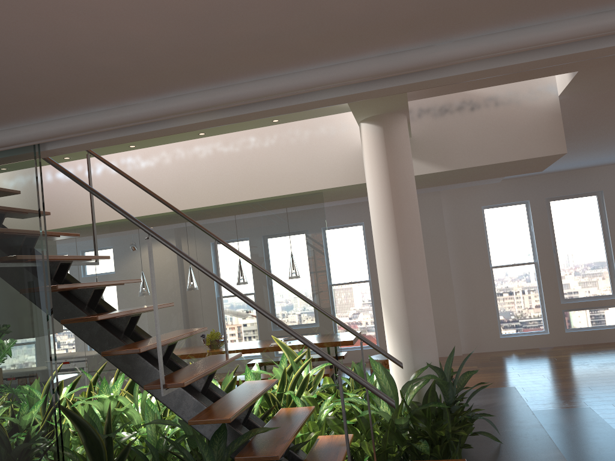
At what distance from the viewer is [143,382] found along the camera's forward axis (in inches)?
105

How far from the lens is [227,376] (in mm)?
4306

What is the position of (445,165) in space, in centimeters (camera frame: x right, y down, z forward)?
(108, -51, 419)

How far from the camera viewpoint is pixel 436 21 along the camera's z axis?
1.69 metres

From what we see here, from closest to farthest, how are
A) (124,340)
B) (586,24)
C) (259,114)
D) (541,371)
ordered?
(586,24)
(259,114)
(124,340)
(541,371)

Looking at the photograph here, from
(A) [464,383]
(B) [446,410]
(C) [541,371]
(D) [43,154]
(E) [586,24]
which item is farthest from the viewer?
(C) [541,371]

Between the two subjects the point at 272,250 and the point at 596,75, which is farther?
the point at 272,250

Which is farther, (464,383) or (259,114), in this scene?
(464,383)

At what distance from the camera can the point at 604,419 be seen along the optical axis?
4.73m

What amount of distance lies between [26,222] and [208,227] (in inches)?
97.9

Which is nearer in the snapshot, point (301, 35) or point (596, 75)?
point (301, 35)

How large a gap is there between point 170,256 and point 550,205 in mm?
6334

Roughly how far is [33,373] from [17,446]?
1.03 ft

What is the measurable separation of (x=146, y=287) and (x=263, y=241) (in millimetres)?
1179

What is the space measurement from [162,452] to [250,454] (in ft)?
2.83

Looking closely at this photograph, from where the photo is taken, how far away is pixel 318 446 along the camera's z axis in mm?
2807

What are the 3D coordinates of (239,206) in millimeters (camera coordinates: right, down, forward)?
(-600, -209, 4691)

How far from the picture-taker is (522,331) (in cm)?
851

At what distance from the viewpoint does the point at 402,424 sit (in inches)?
121

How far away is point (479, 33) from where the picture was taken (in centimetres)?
183

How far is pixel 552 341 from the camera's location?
8332 millimetres

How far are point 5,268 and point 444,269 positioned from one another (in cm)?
725

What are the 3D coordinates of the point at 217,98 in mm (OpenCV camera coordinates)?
(-339, -501, 2013)
